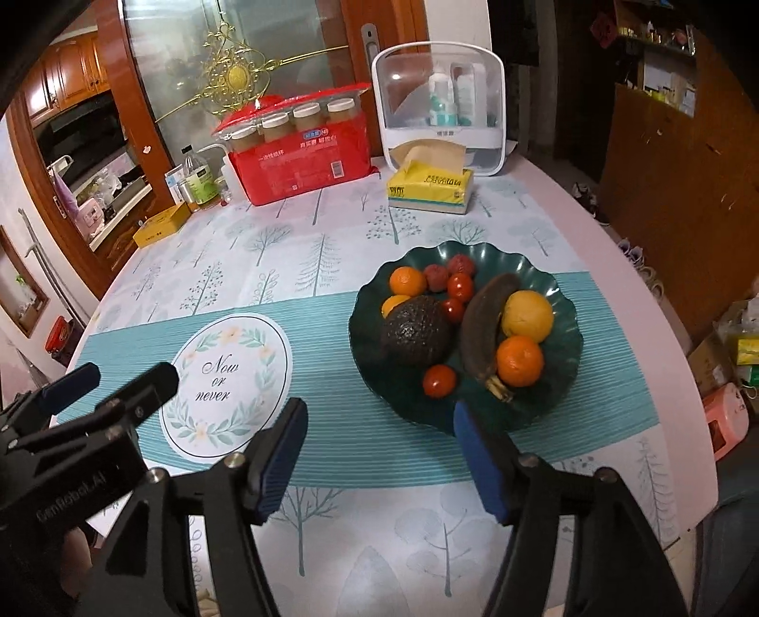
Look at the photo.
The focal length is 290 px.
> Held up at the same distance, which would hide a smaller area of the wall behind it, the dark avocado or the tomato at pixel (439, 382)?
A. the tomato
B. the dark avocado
A.
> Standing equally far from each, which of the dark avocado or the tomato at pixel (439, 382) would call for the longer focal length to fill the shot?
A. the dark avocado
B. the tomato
B.
